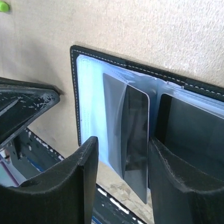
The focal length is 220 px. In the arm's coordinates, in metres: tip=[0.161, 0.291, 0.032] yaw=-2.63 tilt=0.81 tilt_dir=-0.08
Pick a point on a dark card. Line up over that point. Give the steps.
Dark card: at (136, 134)
Where the gripper would land: (136, 131)
Offset right in the image ≈ 0.000 m
Offset up in the image ≈ -0.002 m
Image right, in the arm's axes = (cos(yaw), sin(yaw)) = (cos(-2.63), sin(-2.63)) = (-0.872, -0.490)
Image up, in the arm's axes = (-sin(yaw), cos(yaw)) = (0.490, -0.872)
Move = offset right * image right + offset up * image up = 0.000 * (-0.872, -0.490) + (-0.002) * (0.490, -0.872) = (-0.001, 0.002) m
Target = tip + move = (0.161, 0.291) + (-0.001, 0.002) = (0.160, 0.293) m
Distance to move = sqrt((-0.001)^2 + 0.002^2) = 0.002 m
Lined up before moving (within 0.02 m)? 0.002 < 0.02, so yes
